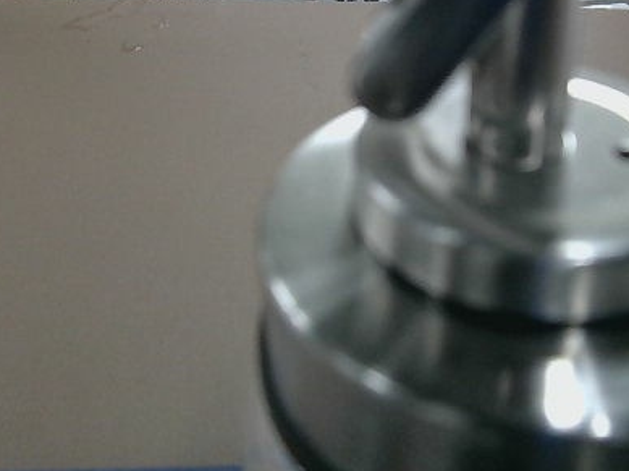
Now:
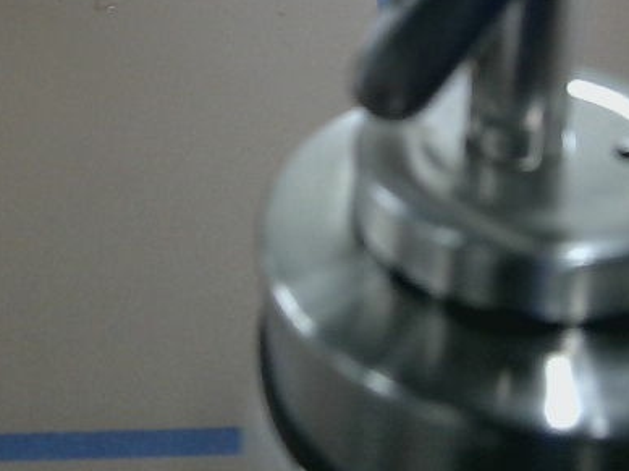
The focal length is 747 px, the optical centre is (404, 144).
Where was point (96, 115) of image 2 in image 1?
[124, 153]
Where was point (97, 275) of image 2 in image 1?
[130, 312]
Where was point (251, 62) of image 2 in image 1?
[275, 101]
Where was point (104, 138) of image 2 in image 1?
[133, 176]
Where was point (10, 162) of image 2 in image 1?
[41, 200]
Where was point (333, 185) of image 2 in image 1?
moved
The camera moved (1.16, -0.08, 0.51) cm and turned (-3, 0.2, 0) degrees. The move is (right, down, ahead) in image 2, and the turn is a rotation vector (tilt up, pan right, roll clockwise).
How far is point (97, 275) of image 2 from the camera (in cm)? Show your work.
Match in image 1: (130, 312)
Lens distortion: small
Corrected for the turn = (130, 312) rotated by (3, -0.2, 0) degrees = (130, 272)
Parallax in x = 130 - 97 = 33 px
Pixels from centre = 130 - 404 = -274 px
Depth = (focal length · move right - pixels from centre · move ahead) / parallax = (747 · 1.16 - (-274) · 0.51) / 33 = (866.52 - (-139.74)) / 33 = 1006.26 / 33 = 30.5 cm
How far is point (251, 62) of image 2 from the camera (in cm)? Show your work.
Match in image 1: (275, 101)
Lens distortion: small
Corrected for the turn = (275, 101) rotated by (3, -0.2, 0) degrees = (272, 62)
Parallax in x = 272 - 251 = 21 px
Pixels from centre = 272 - 404 = -132 px
Depth = (focal length · move right - pixels from centre · move ahead) / parallax = (747 · 1.16 - (-132) · 0.51) / 21 = (866.52 - (-67.32)) / 21 = 933.84 / 21 = 44.5 cm
